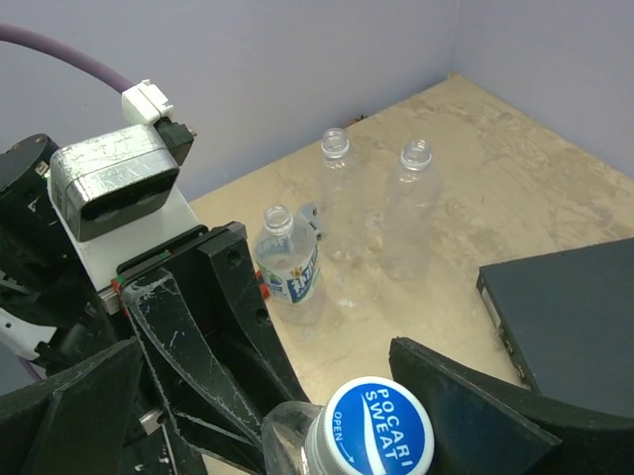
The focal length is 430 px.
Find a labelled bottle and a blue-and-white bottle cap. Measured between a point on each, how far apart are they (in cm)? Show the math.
Labelled bottle: pixel (414, 183), depth ≈ 47.1 cm
Blue-and-white bottle cap: pixel (370, 432), depth ≈ 11.0 cm
Gap in the image plane ≈ 17.3 cm
Depth gap = 47.1 - 11.0 = 36.1 cm
Total distance = √(gap in the image plane² + depth gap²) = √(17.3² + 36.1²) = 40.0 cm
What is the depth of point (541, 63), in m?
0.674
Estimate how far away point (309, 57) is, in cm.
72.3
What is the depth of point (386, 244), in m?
0.555
